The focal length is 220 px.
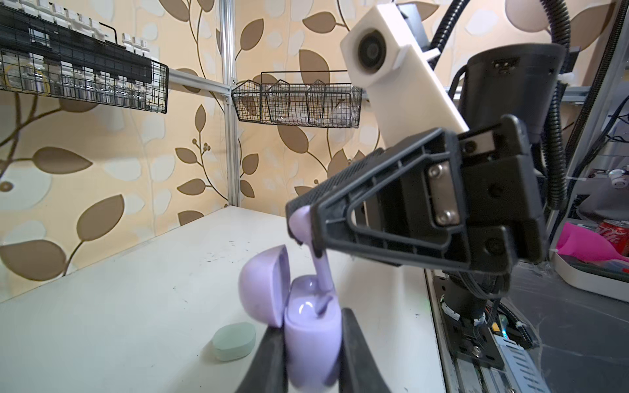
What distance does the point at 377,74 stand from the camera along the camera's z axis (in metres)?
0.133

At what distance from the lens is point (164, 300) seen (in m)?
0.402

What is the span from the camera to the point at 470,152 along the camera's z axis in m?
0.114

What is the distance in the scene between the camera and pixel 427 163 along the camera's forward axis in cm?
10.4

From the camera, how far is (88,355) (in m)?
0.302

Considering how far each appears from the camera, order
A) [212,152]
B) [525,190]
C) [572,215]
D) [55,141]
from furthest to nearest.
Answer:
[212,152] > [572,215] > [55,141] > [525,190]

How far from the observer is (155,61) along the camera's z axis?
1.368 feet

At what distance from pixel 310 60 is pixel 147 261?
70.1 centimetres

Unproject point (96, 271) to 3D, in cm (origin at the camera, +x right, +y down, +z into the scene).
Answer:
(-46.6, 15.1, 46.7)

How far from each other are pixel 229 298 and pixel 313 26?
0.750 m

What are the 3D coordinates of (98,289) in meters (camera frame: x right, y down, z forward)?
(-0.413, 0.167, 0.419)

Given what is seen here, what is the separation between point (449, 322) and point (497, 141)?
1.249 ft

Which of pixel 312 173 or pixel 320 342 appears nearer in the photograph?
pixel 320 342

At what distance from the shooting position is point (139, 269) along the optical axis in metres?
0.481

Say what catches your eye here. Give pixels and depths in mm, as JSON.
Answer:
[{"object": "lavender charging case", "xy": [313, 340], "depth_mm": 69}, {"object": "table", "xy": [137, 306], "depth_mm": 386}]

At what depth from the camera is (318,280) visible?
0.089 meters

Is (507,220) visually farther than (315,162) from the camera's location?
No

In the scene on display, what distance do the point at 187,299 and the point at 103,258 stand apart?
30.6 centimetres
